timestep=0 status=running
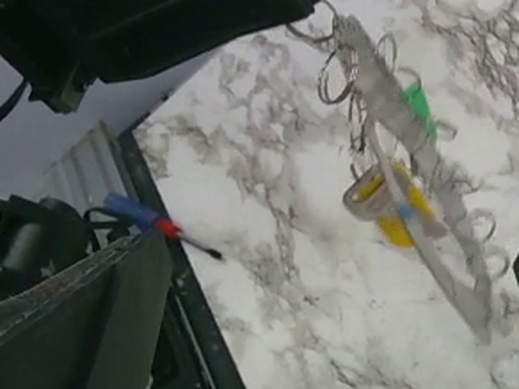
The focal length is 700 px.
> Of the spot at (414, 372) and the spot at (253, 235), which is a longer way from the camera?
the spot at (253, 235)
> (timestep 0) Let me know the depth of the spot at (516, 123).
19.4 inches
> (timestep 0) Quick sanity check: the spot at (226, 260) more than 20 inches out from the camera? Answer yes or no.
yes
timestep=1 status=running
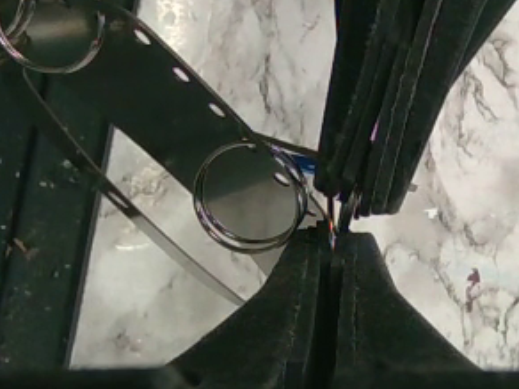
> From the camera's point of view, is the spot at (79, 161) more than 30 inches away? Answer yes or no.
no
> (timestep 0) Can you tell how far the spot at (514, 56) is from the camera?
20.8 inches
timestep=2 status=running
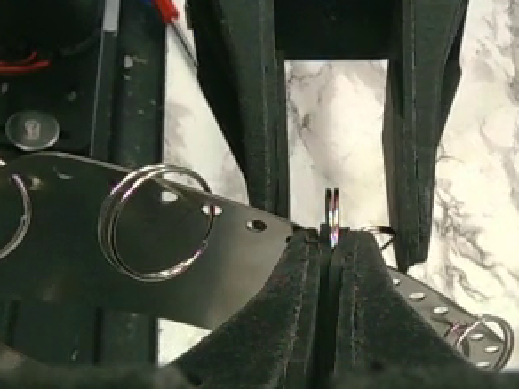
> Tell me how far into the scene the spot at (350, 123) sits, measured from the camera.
20.5 inches
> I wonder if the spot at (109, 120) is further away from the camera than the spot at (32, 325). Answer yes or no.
yes
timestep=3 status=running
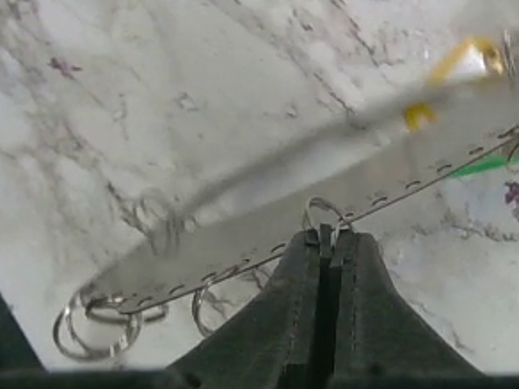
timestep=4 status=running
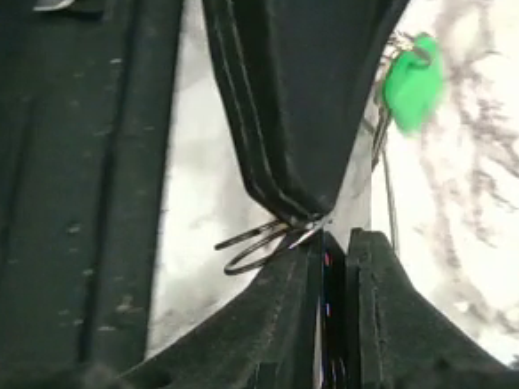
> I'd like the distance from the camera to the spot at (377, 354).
3.2 inches
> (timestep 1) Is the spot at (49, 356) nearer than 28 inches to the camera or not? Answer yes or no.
yes
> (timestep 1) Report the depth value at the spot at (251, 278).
13.4 inches
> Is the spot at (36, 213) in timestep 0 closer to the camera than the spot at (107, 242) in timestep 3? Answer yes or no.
no
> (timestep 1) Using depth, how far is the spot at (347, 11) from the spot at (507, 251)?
13.0 inches
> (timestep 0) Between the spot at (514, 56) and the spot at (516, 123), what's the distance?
2.7 inches
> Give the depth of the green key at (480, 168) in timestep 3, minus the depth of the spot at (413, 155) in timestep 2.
4.8 inches
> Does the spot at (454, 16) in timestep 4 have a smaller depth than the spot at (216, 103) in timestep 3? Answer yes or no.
no
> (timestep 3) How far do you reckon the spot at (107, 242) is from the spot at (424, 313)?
5.4 inches
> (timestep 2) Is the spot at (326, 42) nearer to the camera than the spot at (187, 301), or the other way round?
the spot at (187, 301)
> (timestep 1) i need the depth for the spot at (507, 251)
15.8 inches
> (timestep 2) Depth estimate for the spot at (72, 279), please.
6.4 inches
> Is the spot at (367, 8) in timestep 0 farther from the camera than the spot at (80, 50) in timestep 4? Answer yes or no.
yes
